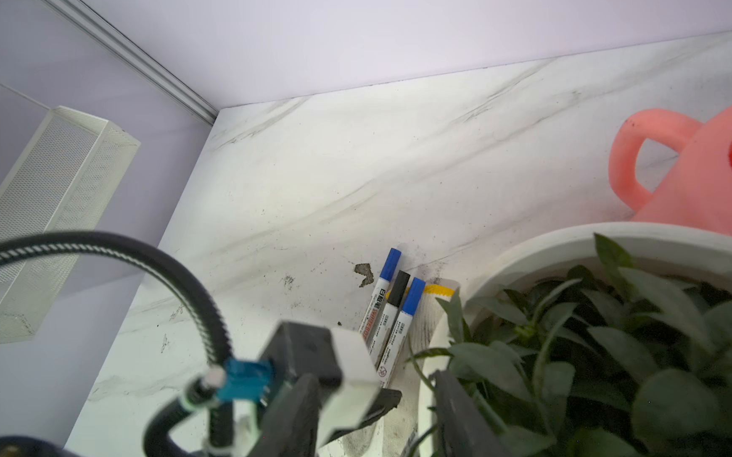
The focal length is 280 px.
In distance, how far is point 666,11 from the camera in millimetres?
242

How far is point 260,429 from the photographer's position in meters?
0.14

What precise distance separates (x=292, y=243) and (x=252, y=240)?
0.09 metres

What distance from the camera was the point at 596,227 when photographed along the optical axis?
12.3cm

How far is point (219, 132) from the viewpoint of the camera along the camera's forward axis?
2.138 ft

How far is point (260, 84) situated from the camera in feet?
1.80

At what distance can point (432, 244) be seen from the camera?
311mm

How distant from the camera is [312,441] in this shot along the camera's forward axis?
0.289ft

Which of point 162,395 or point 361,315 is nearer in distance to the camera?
point 361,315

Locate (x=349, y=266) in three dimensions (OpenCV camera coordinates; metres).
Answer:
(-0.021, 0.045, 0.355)

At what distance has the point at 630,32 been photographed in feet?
0.87

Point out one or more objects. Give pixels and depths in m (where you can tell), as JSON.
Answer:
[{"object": "white plant pot", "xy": [542, 248], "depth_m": 0.130}, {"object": "leaves", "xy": [608, 331]}]

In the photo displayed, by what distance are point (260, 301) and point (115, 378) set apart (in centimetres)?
35.9

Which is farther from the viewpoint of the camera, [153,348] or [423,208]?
[153,348]

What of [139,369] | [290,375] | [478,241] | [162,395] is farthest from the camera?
[139,369]

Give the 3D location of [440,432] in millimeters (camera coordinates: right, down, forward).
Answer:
(23, 58, 86)

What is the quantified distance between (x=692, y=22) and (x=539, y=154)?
157 mm

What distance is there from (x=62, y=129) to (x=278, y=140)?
359 mm
